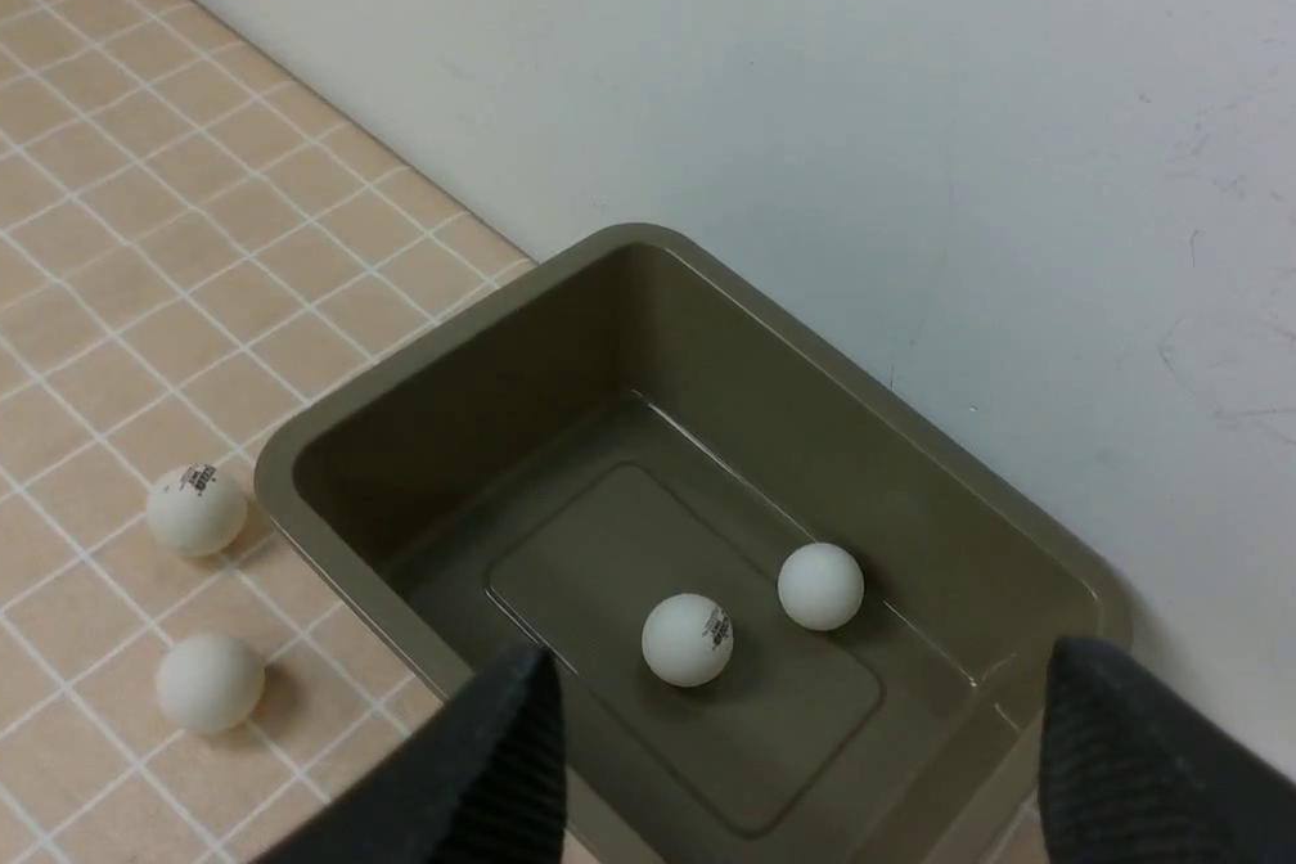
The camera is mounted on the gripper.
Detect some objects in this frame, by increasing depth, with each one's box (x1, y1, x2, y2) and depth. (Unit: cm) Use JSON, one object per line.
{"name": "white ball", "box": [156, 631, 265, 734], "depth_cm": 45.7}
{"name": "white ball", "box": [147, 464, 247, 558], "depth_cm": 49.7}
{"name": "white ball", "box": [642, 593, 734, 688], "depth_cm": 49.8}
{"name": "white ball", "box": [778, 543, 864, 631], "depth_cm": 52.9}
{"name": "dark olive plastic bin", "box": [256, 225, 1130, 864], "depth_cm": 60.2}

